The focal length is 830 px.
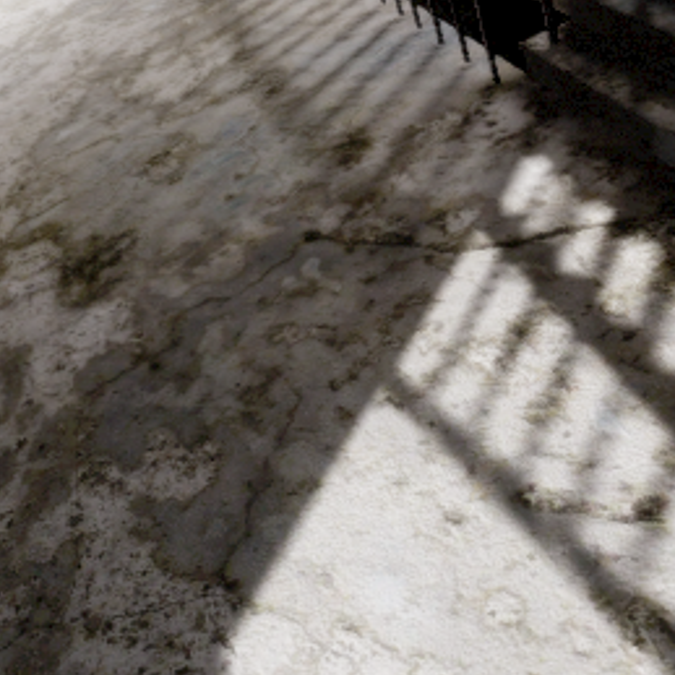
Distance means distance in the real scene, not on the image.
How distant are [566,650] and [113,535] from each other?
109cm

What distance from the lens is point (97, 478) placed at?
2296 millimetres

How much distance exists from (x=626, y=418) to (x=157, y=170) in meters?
2.37

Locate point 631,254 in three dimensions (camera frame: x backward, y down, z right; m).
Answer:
(-2.31, -0.24, 0.78)

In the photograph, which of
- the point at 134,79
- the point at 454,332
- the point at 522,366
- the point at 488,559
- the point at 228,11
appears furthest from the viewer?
the point at 228,11

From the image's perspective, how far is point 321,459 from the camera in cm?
211

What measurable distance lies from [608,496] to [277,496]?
739 millimetres

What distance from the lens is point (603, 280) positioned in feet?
7.45

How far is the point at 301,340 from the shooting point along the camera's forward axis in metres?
2.46

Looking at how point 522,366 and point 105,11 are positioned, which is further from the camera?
point 105,11

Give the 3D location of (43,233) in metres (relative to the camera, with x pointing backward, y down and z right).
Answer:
(-3.49, -0.46, -1.29)

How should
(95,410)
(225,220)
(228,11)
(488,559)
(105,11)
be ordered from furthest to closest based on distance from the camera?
(105,11) > (228,11) > (225,220) > (95,410) > (488,559)

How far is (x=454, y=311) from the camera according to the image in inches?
92.7

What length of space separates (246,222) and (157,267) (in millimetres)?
364

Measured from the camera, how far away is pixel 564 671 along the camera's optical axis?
161 cm

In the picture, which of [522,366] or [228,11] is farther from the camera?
[228,11]

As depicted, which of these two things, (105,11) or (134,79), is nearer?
(134,79)

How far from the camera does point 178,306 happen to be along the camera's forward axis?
278cm

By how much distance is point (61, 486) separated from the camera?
2.32 metres

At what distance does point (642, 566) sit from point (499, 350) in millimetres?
656

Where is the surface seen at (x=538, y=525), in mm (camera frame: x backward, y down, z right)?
(-1820, 363, 396)

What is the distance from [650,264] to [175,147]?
7.36 feet

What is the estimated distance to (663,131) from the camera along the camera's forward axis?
95.9 inches
